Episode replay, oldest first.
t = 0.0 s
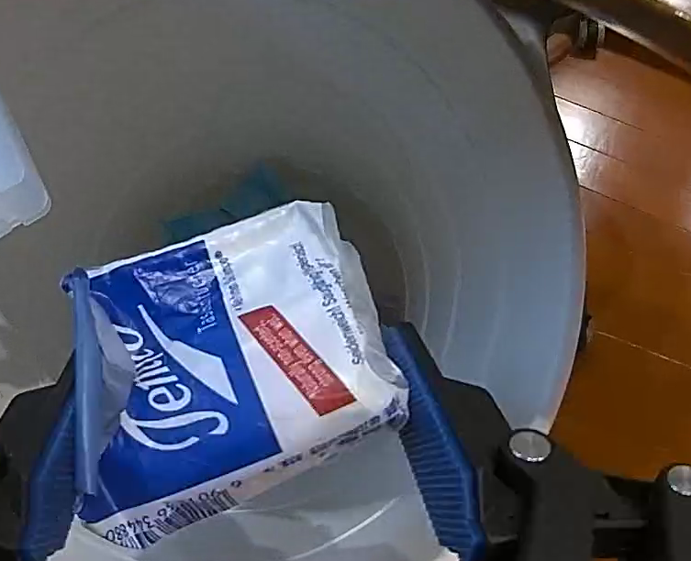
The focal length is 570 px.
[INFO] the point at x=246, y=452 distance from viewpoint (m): 0.097
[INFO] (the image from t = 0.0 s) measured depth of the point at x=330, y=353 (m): 0.108
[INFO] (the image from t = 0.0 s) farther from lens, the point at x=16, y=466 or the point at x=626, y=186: point at x=626, y=186
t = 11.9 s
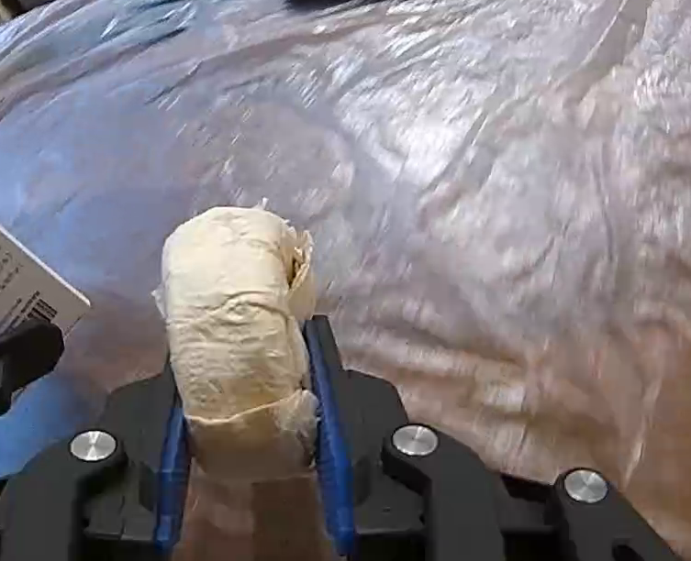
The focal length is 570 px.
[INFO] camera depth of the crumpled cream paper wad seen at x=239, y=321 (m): 0.101
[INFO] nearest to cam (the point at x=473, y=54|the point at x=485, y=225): point at x=485, y=225
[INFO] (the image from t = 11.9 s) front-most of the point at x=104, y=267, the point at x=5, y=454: point at x=5, y=454
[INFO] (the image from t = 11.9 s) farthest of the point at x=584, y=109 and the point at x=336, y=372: point at x=584, y=109
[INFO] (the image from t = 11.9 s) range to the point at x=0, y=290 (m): 0.125
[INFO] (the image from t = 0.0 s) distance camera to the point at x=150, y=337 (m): 0.106
